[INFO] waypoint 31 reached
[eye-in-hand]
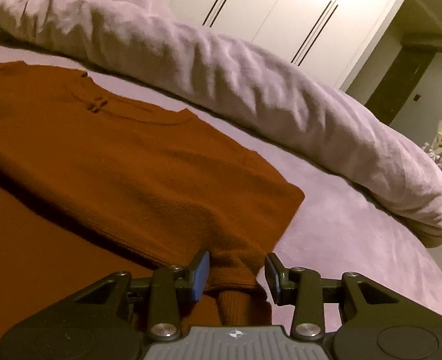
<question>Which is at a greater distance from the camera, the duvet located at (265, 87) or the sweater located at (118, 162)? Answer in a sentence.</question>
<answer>The duvet is further.</answer>
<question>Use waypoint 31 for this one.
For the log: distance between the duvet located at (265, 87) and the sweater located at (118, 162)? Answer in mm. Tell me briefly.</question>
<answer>Around 289 mm, point to point.</answer>
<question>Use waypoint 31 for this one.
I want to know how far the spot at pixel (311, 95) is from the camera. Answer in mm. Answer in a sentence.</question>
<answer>It's about 376 mm away.</answer>
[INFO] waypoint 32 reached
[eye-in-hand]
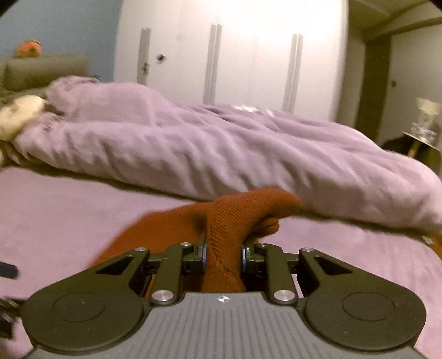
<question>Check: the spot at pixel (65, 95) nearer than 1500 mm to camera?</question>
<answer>Yes</answer>
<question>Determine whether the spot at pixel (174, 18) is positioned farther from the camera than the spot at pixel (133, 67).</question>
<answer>No</answer>
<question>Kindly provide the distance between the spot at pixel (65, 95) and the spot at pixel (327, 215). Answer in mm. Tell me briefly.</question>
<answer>1087 mm</answer>
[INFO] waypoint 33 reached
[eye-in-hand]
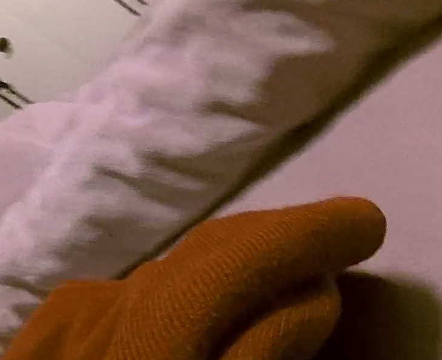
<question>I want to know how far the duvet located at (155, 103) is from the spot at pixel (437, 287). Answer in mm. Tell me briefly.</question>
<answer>Just about 273 mm.</answer>
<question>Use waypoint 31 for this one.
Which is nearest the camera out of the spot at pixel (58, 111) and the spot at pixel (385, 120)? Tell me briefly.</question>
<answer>Looks like the spot at pixel (58, 111).</answer>
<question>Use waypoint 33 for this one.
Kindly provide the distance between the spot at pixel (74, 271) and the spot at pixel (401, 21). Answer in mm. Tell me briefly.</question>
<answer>Estimated: 392 mm.</answer>
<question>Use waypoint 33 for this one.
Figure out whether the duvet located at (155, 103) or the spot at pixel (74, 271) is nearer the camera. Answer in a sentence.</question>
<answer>The duvet located at (155, 103) is closer to the camera.</answer>
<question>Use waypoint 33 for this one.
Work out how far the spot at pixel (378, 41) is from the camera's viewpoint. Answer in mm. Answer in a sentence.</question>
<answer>It's about 306 mm away.</answer>
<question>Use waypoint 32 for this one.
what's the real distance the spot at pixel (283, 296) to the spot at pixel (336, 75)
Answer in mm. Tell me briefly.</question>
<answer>About 2229 mm apart.</answer>
